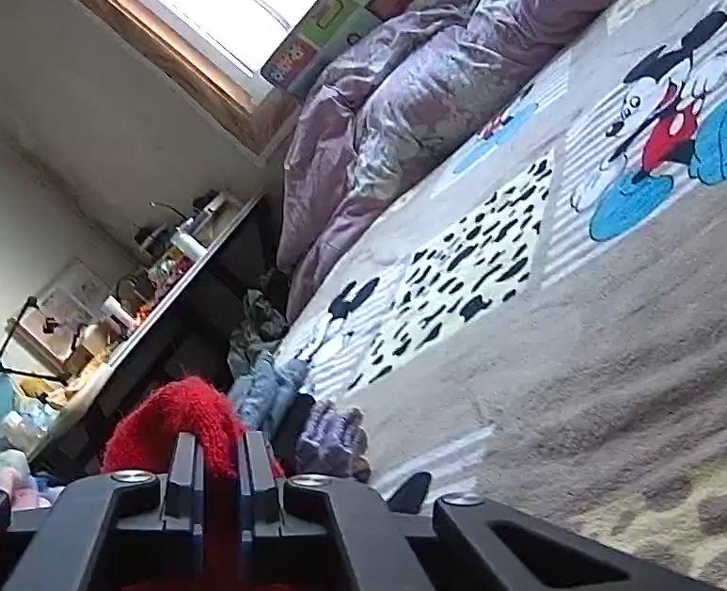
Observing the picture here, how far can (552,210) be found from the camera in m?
0.660

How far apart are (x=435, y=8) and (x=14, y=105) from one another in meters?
1.572

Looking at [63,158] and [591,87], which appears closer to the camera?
[591,87]

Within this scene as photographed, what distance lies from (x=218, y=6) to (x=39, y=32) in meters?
0.640

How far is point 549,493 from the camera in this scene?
35.4 centimetres

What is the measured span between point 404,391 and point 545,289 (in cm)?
16.1

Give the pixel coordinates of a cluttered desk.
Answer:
[115,326]

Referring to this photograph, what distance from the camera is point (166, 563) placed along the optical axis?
90 mm

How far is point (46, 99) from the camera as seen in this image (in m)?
2.099

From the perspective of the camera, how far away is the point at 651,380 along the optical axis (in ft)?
1.154

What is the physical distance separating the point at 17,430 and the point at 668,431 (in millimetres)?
1648

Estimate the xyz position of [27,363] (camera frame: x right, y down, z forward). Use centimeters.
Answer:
(-99.7, 21.0, 192.5)

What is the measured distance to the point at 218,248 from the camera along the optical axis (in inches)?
74.20

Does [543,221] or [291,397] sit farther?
[543,221]

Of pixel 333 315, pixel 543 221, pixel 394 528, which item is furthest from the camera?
pixel 333 315

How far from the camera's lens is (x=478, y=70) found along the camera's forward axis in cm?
121.9

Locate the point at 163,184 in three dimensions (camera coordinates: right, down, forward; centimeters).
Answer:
(-63.0, -35.3, 214.7)

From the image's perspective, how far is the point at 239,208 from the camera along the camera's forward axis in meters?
2.028
